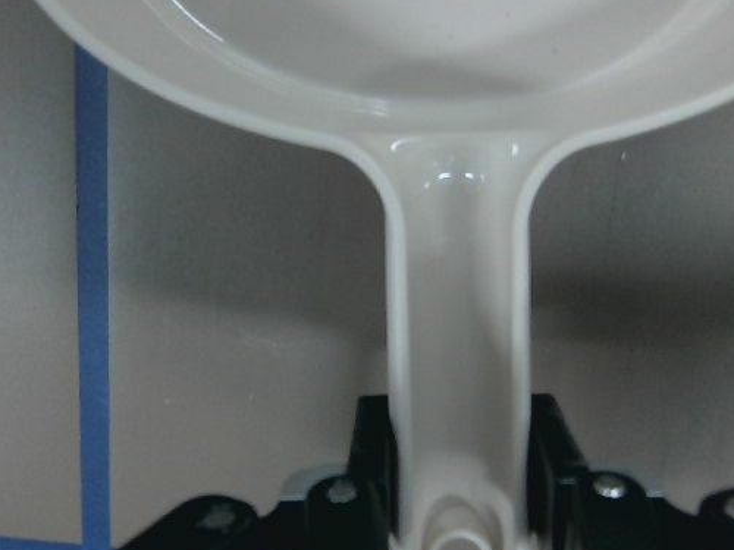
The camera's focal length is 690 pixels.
If you measured straight from the spot at pixel (649, 138) to the spot at pixel (712, 264) with a ruler, what would you get?
4.4 cm.
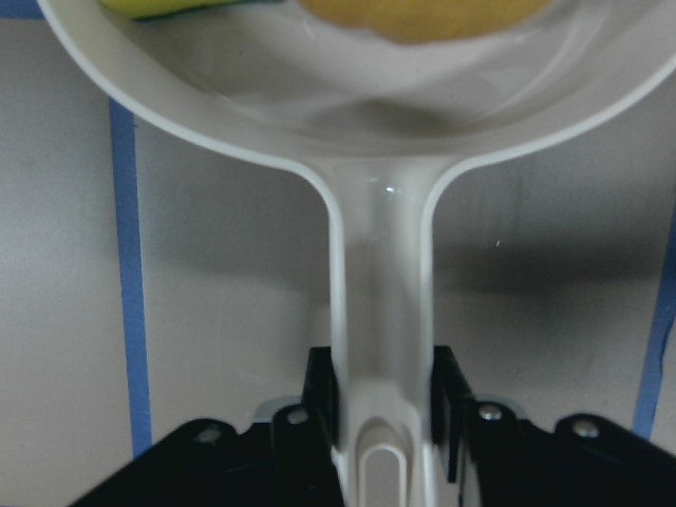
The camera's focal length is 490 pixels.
If you measured straight from the spot at pixel (86, 477) to the spot at pixel (258, 181) with a ruler, what would you get?
17.1 cm.
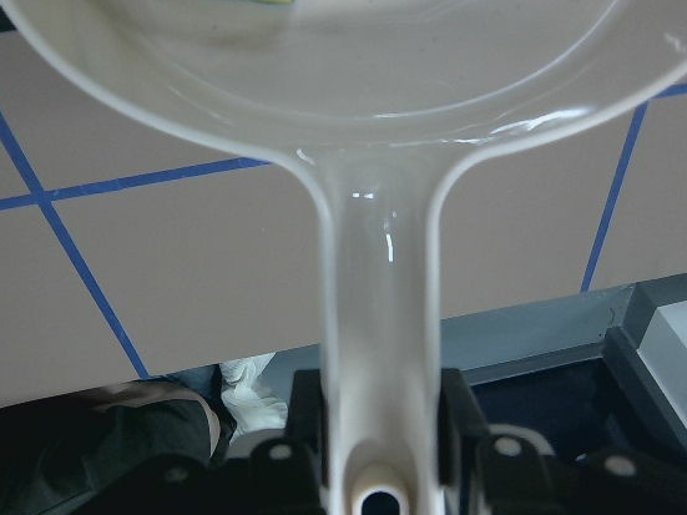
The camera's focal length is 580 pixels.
If you measured straight from the spot at pixel (378, 150) to the spot at pixel (59, 208) with a ruler, what would you get?
36.0 cm.
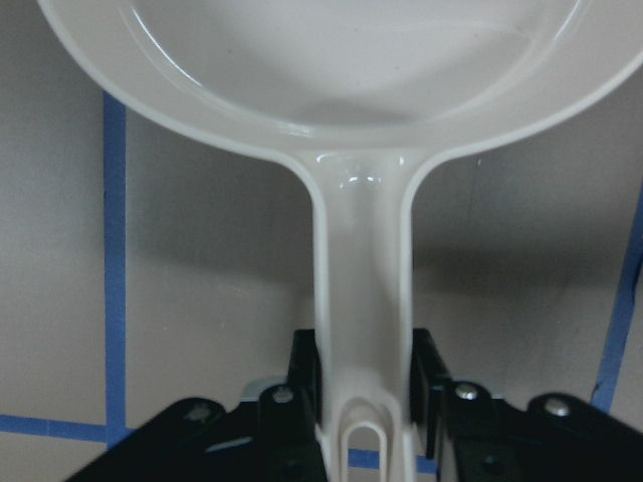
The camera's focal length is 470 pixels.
If you measured straight from the spot at pixel (340, 416) to the spot at pixel (129, 208) with a ruler, what would you get?
13.2 cm.
